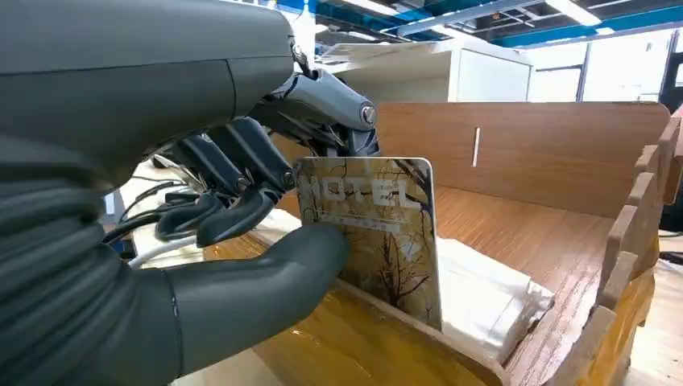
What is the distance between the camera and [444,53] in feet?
1.628

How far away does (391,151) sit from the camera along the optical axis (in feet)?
1.010
